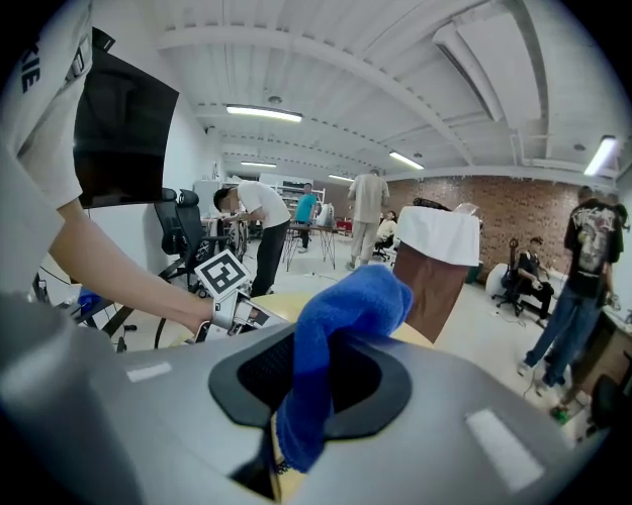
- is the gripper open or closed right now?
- it looks closed on a blue cloth.
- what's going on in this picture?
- a wide fisheye view of a bright workshop-like room with a fuzzy blue cloth at the gripper up front, someone's arm on the left, and several people standing or sitting in the background near a brick wall.
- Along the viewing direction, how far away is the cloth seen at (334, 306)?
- Approximately 0.08 m.
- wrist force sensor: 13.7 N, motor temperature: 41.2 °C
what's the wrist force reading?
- 13.7 N
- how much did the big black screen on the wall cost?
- i can't tell what the screen cost from a photo.
